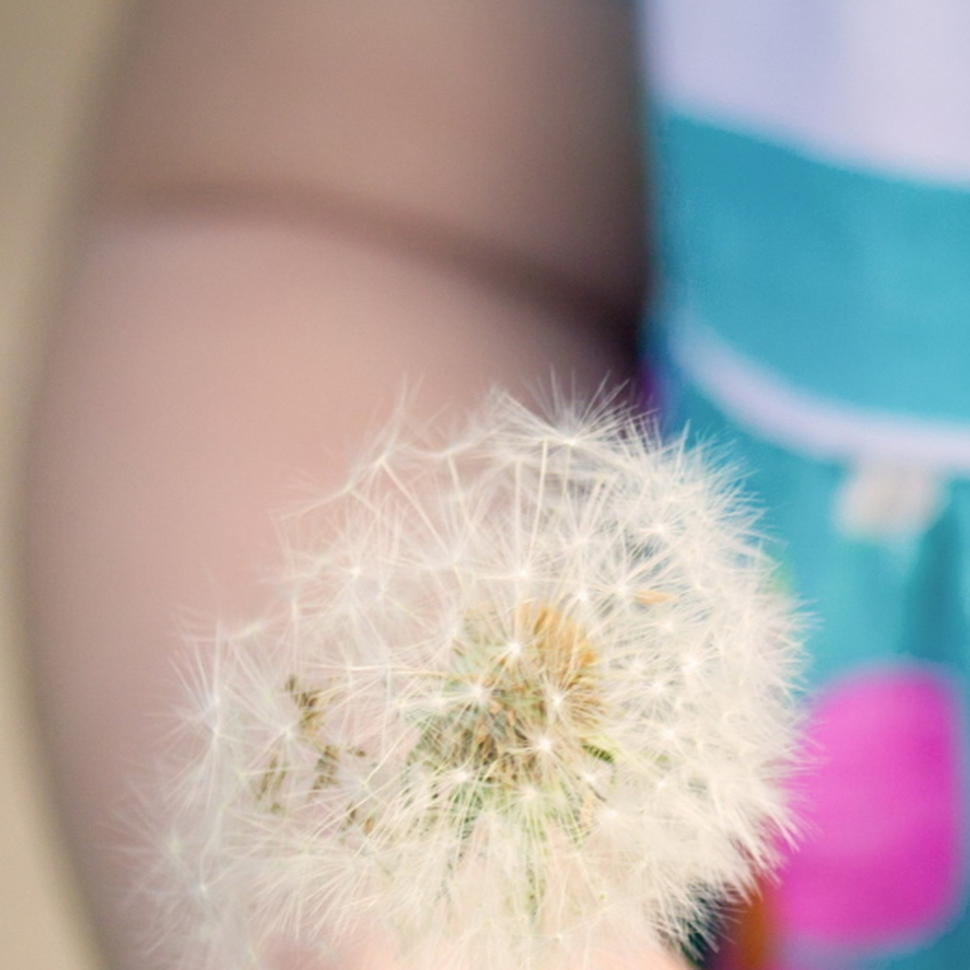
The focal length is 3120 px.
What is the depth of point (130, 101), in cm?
31.8
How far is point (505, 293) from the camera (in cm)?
31.9
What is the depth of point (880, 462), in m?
0.290
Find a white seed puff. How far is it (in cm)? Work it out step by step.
Location: (494, 716)
Edges: (186, 933), (744, 535)
Size in pixels = √((744 − 186)² + (933 − 535)²) = 685 px
Actual size ≈ 4.8 cm
Distance from the camera = focal length × actual size ÷ size in pixels = 3120 × 4.8 ÷ 685 = 21.9 cm
